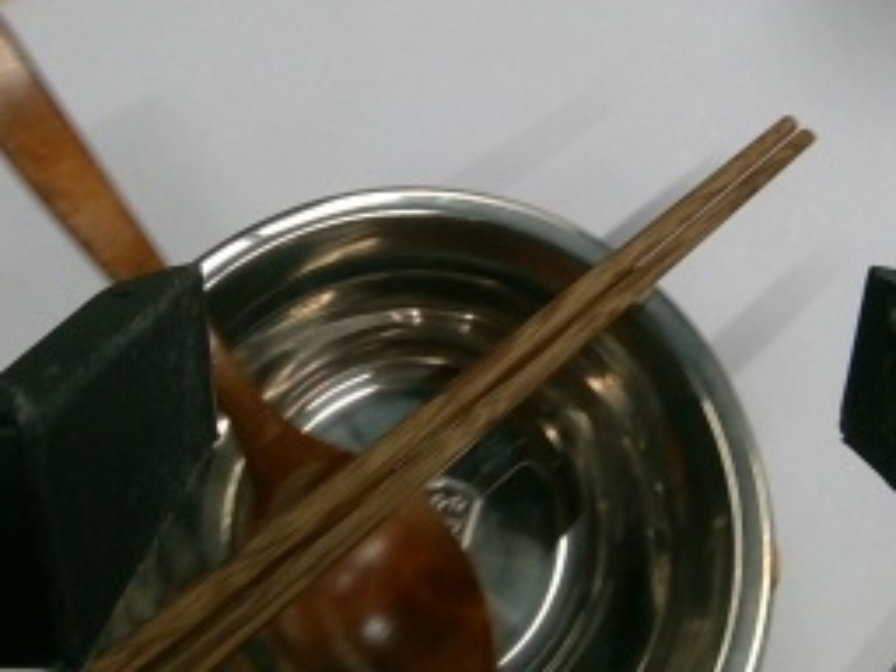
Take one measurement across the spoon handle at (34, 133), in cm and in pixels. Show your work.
Physical span ≈ 1.3 cm
Opposite edges: (5, 156), (60, 113)
Apparent span = √((60 - 5)² + (156 - 113)²) = 70 px
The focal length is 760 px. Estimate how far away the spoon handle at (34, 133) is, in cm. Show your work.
Depth = focal length × physical span / apparent span = 760 × 1.3 / 70 = 14.1 cm
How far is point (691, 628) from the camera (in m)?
0.15
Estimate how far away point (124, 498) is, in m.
0.07
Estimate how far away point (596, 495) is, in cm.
18.2
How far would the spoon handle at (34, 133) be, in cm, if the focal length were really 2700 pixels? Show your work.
Depth = focal length × physical span / apparent span = 2700 × 1.3 / 70 = 50.1 cm
